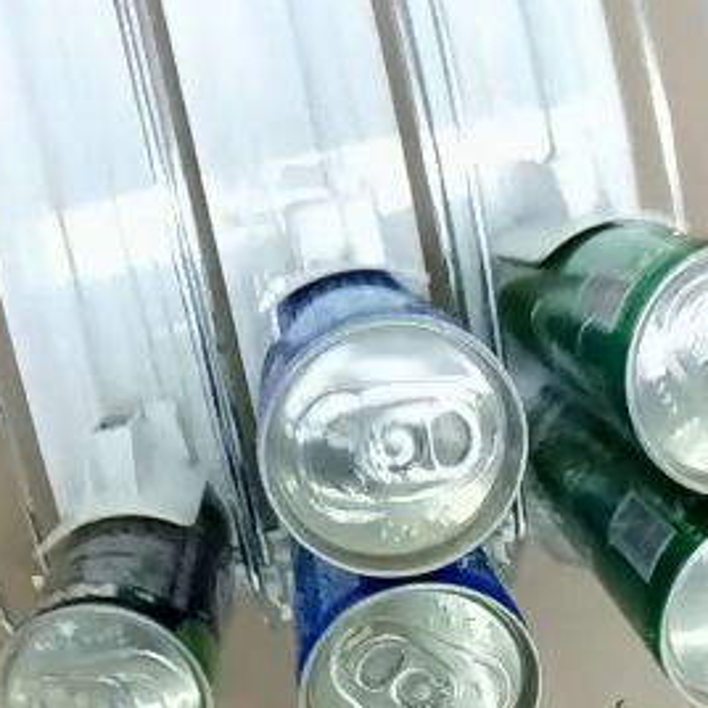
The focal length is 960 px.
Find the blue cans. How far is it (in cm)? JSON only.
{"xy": [392, 442], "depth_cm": 17.8}
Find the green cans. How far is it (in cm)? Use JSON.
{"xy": [701, 363], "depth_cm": 17.3}
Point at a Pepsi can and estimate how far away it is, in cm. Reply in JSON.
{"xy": [418, 688], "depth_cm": 19.5}
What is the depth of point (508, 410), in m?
0.176
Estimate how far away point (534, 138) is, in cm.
28.8
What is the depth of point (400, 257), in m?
0.299
